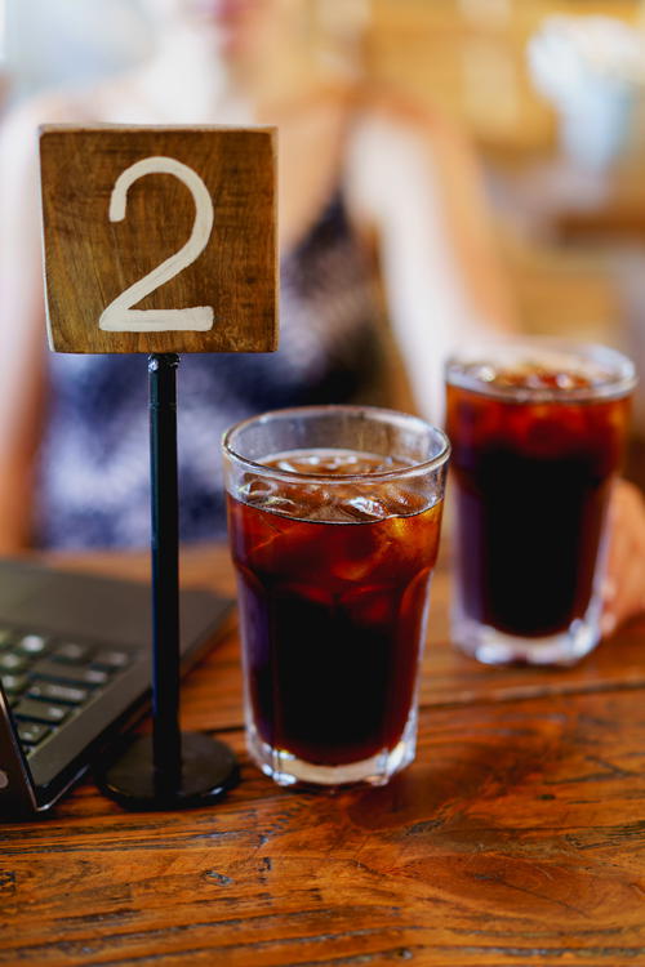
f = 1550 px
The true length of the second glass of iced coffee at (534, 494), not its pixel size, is 143 millimeters.
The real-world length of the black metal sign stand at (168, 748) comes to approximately 168 millimeters.
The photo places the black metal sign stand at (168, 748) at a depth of 579 millimeters.
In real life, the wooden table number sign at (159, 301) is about 229 millimeters long.
